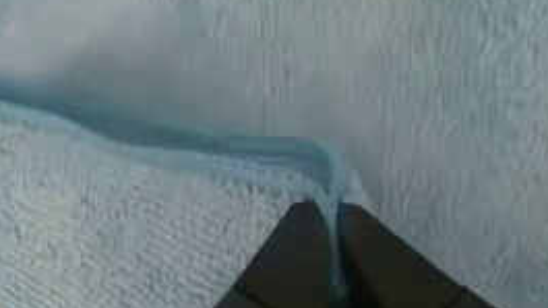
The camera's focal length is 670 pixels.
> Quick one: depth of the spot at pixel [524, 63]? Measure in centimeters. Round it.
14 centimeters or so.
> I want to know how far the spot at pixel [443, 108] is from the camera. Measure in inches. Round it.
6 inches.
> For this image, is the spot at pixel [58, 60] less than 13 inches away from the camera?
yes
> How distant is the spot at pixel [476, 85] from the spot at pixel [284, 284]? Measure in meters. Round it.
The distance is about 0.08 meters.
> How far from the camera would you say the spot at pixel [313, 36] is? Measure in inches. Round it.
Close to 6 inches.
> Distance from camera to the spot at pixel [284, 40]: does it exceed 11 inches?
no
